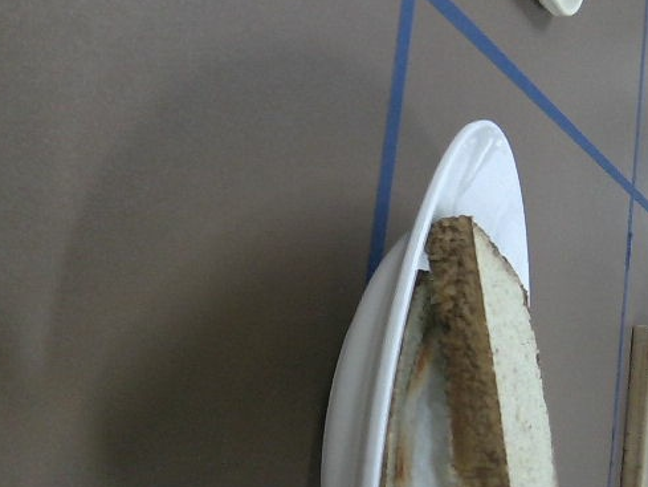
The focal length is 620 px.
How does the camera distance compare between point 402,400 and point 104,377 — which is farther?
point 402,400

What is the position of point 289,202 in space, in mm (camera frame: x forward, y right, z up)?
(211, -12, 14)

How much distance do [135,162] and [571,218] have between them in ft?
1.182

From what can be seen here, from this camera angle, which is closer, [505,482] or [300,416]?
[505,482]

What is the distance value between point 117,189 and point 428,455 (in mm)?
115

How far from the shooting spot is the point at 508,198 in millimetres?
283

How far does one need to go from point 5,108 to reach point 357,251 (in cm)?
13.9

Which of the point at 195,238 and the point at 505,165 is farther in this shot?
the point at 505,165

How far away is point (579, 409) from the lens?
0.468 metres

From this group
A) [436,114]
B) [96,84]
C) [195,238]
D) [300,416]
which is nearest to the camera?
[96,84]

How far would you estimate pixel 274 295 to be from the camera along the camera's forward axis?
206 mm

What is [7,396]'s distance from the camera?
138 millimetres

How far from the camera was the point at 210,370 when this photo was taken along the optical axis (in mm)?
185

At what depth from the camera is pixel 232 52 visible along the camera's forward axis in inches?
7.49

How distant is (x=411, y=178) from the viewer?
0.273 metres

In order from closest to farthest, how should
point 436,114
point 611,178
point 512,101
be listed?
point 436,114 < point 512,101 < point 611,178

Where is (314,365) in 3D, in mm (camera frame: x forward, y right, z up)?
(223, -3, -44)

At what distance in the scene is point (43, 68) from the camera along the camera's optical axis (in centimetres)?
14.4

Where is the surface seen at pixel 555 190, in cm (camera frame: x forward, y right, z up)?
(41.6, 15.4, 3.5)

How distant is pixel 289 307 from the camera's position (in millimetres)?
212

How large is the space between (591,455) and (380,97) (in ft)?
1.257

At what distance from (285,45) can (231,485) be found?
14.4 cm

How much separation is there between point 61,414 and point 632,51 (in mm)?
571
